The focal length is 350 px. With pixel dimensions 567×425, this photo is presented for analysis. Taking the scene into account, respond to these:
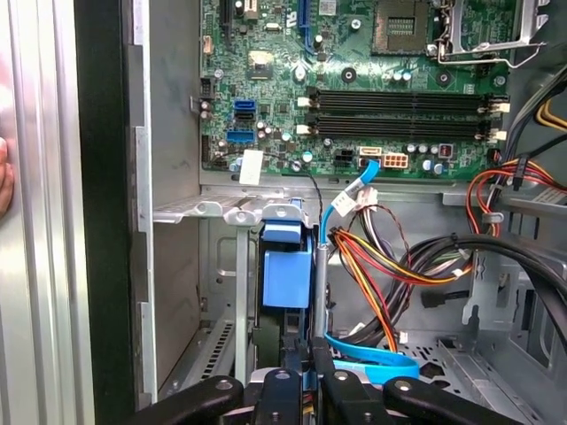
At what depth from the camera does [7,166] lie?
1.046 feet

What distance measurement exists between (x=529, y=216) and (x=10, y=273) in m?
0.451

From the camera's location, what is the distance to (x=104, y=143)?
0.139 metres

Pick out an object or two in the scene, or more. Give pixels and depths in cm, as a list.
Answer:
- disk (287, 269): 16.0 cm

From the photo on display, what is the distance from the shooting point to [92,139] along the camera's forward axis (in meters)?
0.139

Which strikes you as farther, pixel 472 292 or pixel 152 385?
pixel 472 292

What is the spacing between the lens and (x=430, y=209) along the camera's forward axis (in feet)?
0.991

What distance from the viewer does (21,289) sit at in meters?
0.338

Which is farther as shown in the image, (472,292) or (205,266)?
(205,266)

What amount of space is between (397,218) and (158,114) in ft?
0.681

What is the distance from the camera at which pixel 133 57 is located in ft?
0.457

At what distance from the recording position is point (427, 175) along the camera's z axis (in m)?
0.288

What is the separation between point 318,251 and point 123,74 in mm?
113

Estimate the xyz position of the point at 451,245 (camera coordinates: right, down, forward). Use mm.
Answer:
(124, 21, 259)

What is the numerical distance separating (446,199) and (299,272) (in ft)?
0.626

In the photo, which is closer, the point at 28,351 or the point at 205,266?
the point at 205,266

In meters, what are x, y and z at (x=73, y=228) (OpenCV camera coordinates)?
(-0.199, 0.011, 0.329)

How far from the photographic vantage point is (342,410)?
89mm
